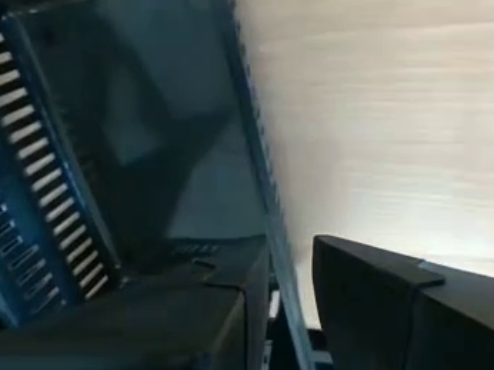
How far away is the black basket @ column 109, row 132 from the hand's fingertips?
112 mm
